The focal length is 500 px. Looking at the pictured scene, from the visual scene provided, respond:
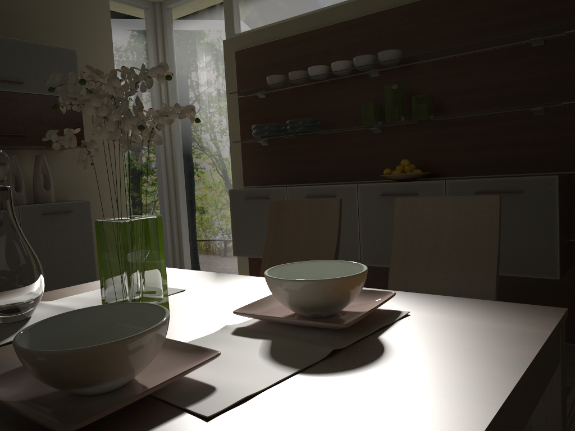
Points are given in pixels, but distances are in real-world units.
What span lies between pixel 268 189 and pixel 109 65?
6.80 feet

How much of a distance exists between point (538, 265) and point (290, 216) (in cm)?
158

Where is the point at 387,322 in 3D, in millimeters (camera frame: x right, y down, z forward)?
(212, 227, 1052)

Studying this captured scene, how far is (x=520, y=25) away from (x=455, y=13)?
428mm

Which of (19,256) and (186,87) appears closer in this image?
(19,256)

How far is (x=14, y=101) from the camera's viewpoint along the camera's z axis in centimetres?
366

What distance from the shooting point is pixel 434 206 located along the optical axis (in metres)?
1.70

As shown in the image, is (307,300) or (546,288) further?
(546,288)

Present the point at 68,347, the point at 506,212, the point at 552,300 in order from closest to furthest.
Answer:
the point at 68,347 < the point at 506,212 < the point at 552,300

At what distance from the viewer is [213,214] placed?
5.04 meters

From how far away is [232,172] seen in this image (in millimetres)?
4661

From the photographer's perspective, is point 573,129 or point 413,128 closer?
point 573,129

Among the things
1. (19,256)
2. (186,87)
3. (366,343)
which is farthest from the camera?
(186,87)

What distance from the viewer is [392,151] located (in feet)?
11.9

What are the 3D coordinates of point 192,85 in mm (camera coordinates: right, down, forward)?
(-964, -1323, 5046)

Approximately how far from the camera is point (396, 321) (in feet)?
3.52

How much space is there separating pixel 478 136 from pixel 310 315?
257 cm

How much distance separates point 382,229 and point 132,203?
275 centimetres

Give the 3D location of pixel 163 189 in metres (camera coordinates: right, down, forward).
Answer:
(-1.31, -0.28, 5.28)

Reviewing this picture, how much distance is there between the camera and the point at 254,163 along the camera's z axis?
14.5 feet

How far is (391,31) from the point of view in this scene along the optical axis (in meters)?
3.53

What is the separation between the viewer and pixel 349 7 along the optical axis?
376 centimetres

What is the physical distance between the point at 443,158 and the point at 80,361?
3.08m
